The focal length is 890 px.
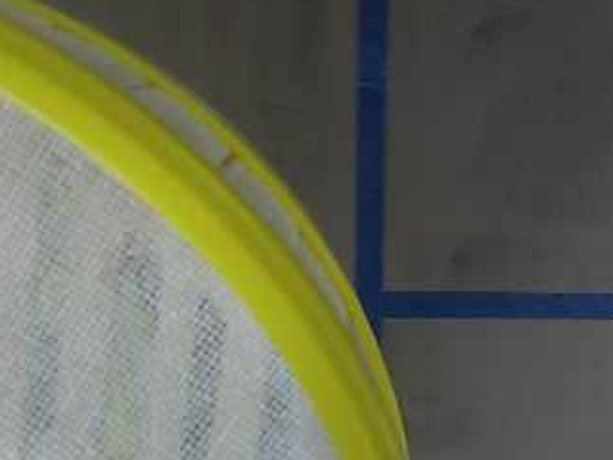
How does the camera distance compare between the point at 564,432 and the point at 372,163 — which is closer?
the point at 372,163

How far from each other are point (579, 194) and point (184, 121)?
21.5 centimetres

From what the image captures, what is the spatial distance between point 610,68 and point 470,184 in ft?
0.20

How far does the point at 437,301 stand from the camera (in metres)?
0.32

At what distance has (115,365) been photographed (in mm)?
165

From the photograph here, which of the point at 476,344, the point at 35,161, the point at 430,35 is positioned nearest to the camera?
the point at 35,161

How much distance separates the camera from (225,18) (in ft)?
0.96

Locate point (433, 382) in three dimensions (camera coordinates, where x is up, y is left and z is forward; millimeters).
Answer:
(-56, -47, 322)

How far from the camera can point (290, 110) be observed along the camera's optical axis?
0.30m

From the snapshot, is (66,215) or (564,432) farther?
(564,432)

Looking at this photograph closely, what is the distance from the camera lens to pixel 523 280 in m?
0.31

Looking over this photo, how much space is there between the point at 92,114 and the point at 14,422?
8.5 cm

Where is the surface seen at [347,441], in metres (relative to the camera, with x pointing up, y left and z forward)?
(-0.029, -0.006, 0.120)

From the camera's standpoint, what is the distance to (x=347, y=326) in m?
0.13

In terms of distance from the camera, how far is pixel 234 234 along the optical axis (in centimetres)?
11.4

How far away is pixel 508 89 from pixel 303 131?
0.07 meters

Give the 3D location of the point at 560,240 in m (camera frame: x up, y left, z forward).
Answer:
(-0.004, -0.090, 0.310)

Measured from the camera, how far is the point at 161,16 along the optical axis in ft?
0.96

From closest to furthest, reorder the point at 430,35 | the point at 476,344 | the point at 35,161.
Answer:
1. the point at 35,161
2. the point at 430,35
3. the point at 476,344

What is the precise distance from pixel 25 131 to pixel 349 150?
164mm

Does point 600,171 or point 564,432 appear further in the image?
point 564,432

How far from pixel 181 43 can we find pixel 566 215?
0.472 ft

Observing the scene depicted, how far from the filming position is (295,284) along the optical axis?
0.12m
